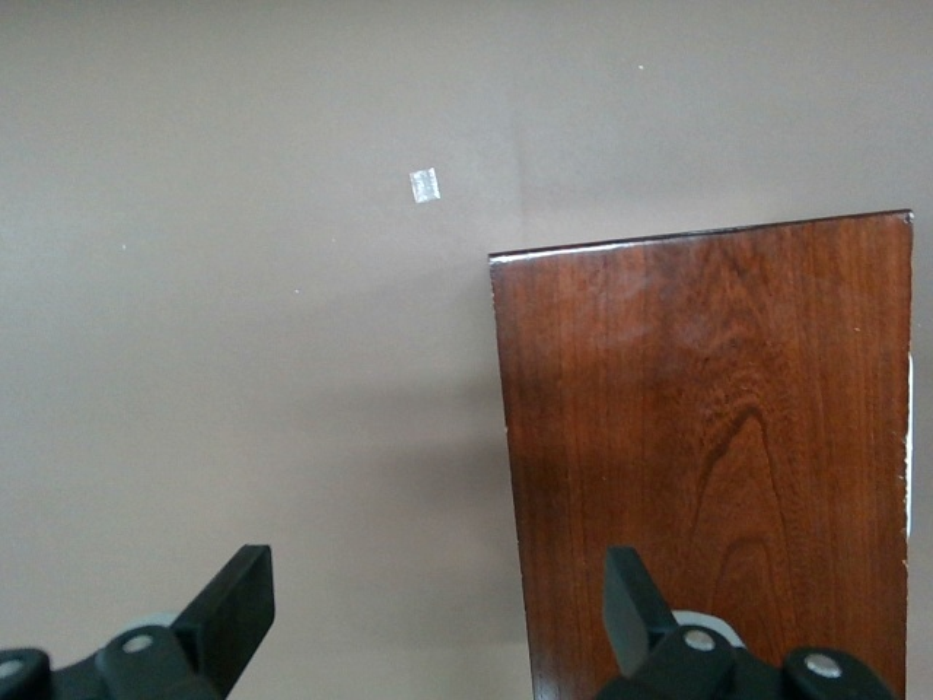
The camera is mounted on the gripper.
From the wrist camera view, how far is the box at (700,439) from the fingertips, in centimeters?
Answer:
25.5 centimeters.
